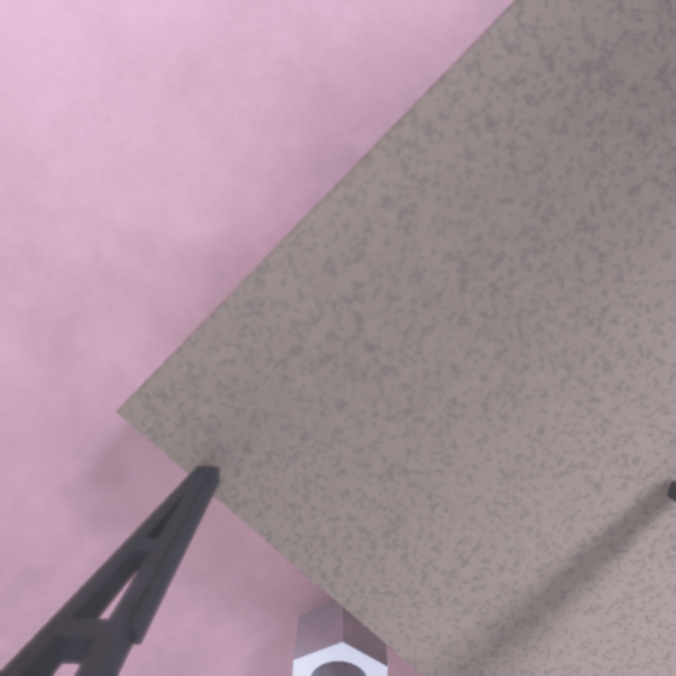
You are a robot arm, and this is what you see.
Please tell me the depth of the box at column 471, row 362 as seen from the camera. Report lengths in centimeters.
9.1
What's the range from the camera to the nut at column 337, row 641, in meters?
0.133
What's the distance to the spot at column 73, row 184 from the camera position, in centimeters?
11.5
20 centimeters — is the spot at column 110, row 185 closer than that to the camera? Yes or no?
yes
